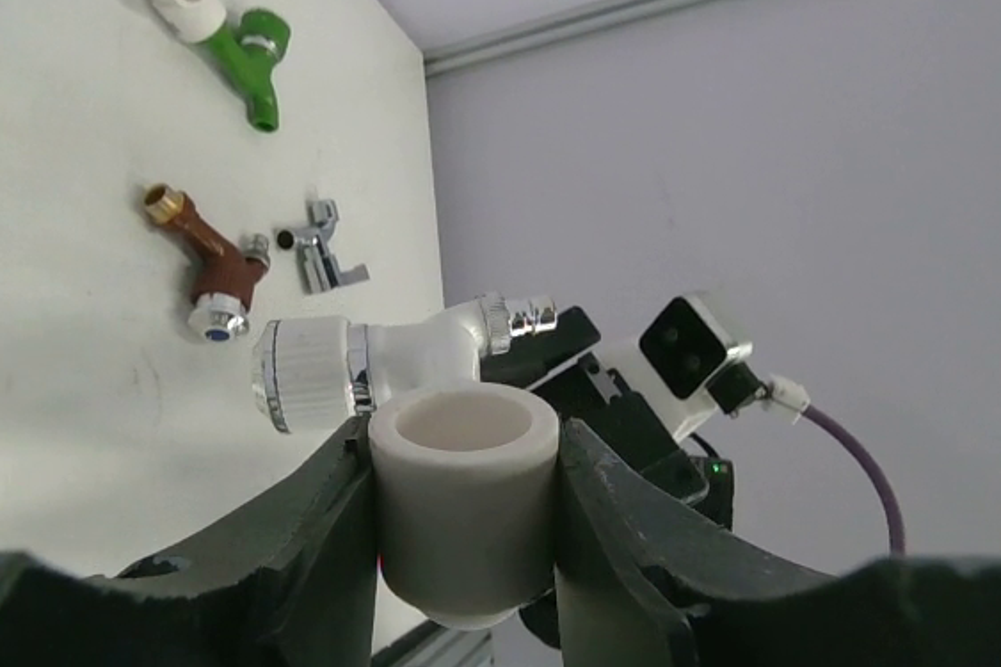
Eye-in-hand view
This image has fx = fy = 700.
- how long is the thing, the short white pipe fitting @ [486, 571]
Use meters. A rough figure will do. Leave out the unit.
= 0.04
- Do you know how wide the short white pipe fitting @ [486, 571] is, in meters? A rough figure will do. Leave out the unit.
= 0.03
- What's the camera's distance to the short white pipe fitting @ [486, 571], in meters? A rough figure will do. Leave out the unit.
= 0.12
